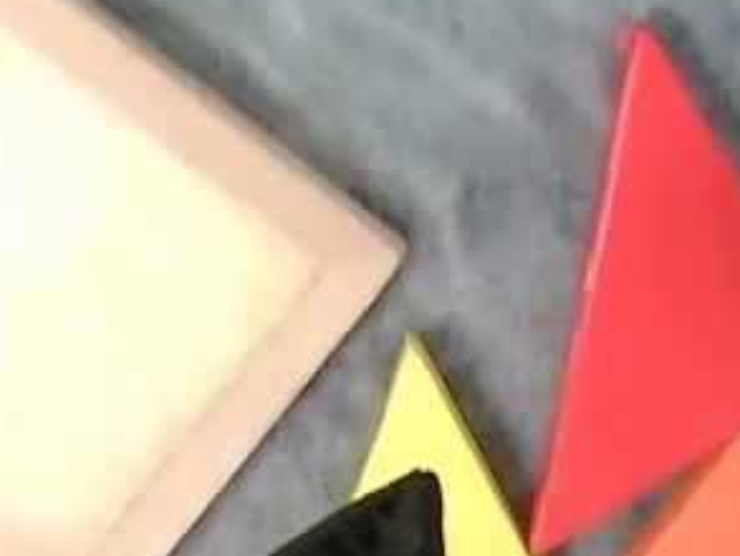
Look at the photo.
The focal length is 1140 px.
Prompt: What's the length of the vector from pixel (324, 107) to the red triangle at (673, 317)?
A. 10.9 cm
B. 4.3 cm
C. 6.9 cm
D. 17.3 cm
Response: C

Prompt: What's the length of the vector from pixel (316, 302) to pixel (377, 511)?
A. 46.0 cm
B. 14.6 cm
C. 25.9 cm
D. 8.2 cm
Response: D

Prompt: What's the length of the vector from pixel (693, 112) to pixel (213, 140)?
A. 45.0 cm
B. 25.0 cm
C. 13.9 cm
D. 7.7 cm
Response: D

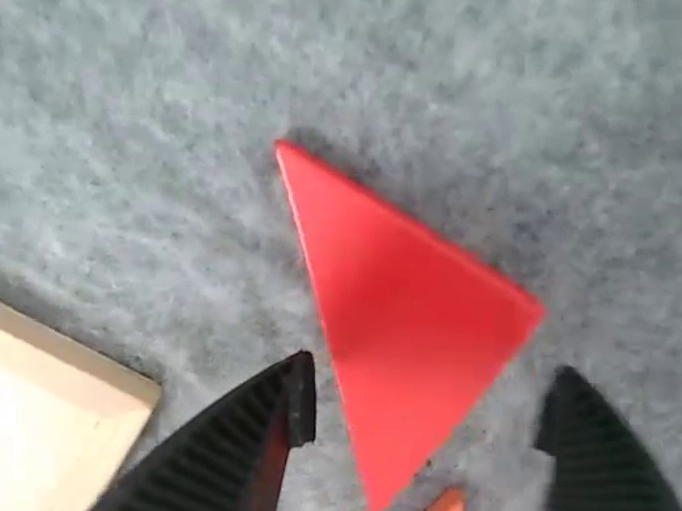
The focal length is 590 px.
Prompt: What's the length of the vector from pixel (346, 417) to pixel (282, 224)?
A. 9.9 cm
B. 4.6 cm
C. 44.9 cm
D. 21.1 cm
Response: B

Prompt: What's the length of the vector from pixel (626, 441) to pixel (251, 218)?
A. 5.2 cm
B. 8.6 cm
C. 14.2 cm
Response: B

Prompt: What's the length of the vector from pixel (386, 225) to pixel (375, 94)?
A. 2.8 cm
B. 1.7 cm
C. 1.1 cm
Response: A

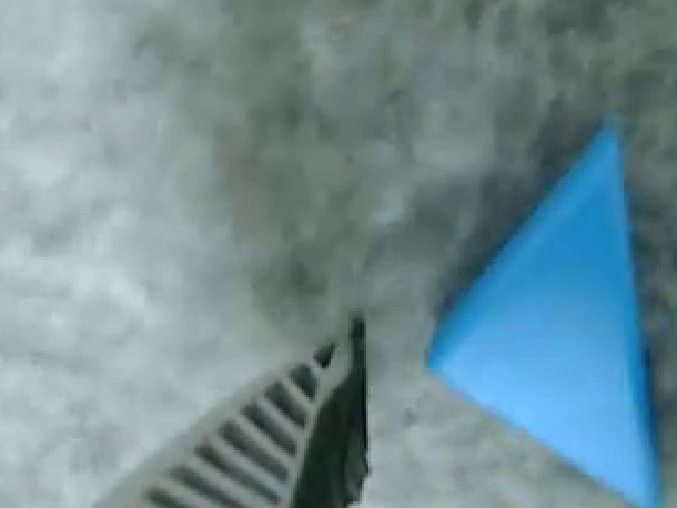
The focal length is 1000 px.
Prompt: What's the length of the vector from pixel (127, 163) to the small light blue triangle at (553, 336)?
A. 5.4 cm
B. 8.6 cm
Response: A

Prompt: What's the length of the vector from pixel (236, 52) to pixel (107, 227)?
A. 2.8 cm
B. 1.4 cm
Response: A

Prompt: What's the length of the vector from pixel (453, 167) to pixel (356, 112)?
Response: 1.3 cm.

